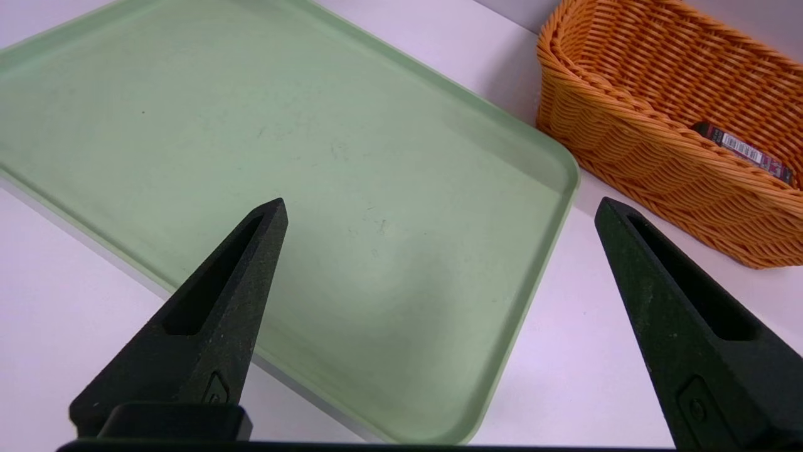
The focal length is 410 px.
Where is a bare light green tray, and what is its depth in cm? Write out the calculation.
Location: (313, 126)
Edge pixels: (28, 39), (521, 324)
Size in the image = √((521 − 28)² + (324 − 39)²) = 569 px
Physical size ≈ 38.4 cm
Distance from the camera = focal length × physical size / size in the image = 410 × 38.4 / 569 = 27.7 cm
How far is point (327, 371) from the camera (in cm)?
22.0
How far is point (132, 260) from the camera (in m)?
0.221
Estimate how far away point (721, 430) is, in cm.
6.5
